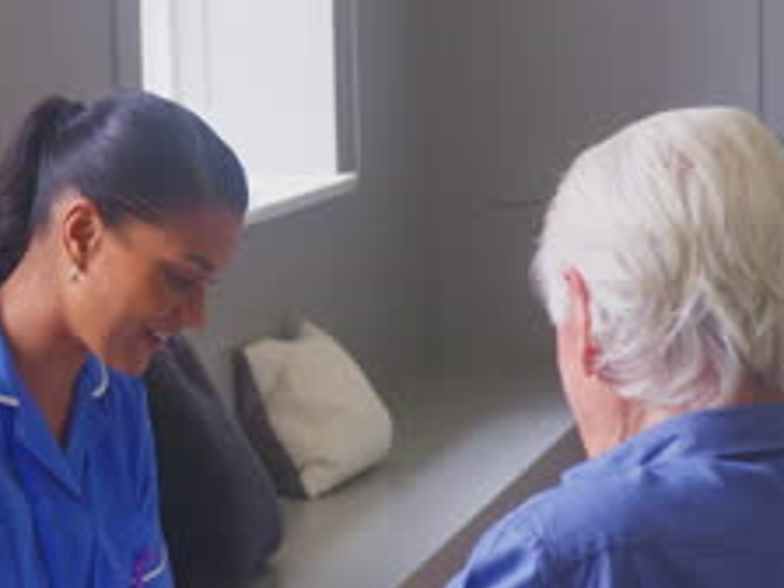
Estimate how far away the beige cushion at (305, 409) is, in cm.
491.4
